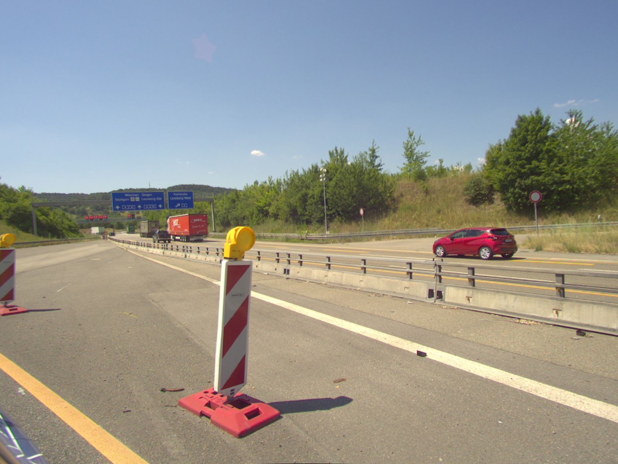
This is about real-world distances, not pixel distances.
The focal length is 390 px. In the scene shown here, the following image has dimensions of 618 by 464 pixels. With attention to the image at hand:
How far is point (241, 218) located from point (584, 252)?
61361 millimetres

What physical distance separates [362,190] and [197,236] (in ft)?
74.7

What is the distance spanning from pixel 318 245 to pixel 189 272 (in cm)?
2469

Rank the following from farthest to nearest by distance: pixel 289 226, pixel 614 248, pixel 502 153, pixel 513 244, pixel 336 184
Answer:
pixel 289 226 > pixel 336 184 > pixel 502 153 > pixel 614 248 > pixel 513 244

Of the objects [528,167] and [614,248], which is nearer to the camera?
[614,248]

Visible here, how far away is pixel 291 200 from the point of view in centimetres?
5606

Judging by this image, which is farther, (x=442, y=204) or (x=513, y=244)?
(x=442, y=204)

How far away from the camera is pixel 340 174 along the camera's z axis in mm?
46025

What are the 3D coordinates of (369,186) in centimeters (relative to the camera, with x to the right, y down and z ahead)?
(698, -511, 4475)

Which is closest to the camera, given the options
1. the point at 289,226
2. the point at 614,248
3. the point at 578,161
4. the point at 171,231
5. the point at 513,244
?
the point at 513,244

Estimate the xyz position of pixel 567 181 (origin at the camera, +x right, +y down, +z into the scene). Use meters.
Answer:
(22.27, -4.21, 33.20)

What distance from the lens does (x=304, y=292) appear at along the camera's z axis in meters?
10.1

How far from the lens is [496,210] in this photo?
129 ft

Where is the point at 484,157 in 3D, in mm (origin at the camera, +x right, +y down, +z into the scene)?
(19207, -7828, 42013)

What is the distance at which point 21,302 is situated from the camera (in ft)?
30.6

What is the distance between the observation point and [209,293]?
1029cm

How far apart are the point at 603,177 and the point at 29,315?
40299mm

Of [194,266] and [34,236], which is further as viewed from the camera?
[34,236]

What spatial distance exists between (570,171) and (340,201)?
22.3 m

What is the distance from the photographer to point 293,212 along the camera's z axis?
5501 cm

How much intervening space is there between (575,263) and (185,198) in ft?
237

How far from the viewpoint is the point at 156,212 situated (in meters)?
75.3

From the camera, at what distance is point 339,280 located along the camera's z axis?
10315 millimetres
